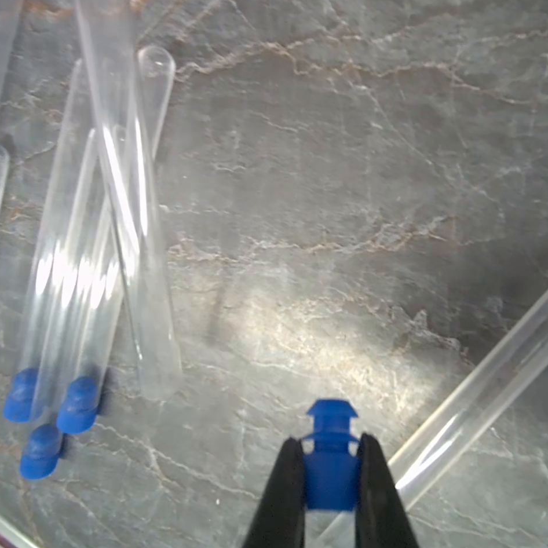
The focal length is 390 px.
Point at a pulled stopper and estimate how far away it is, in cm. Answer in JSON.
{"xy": [331, 477], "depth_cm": 8.3}
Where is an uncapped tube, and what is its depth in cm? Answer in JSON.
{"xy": [516, 369], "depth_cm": 13.2}
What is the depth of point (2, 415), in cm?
20.7
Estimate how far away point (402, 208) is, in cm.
13.8
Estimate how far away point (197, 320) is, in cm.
16.5
